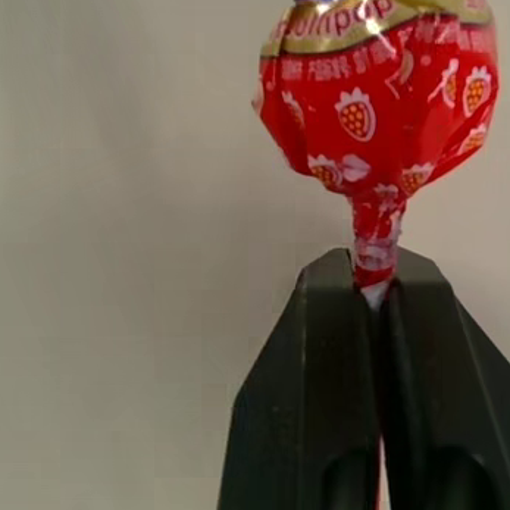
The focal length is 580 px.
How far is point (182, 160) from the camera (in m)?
0.104
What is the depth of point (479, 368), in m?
0.066
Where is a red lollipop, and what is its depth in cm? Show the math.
Location: (379, 72)
Edges: (272, 35), (459, 165)
Size in the image = sqrt((459 - 272)**2 + (165 - 35)**2) = 228 px
Actual size ~ 2.8 cm
Depth = focal length * actual size / size in the image = 580 * 2.8 / 228 = 7.1 cm
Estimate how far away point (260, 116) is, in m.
0.074
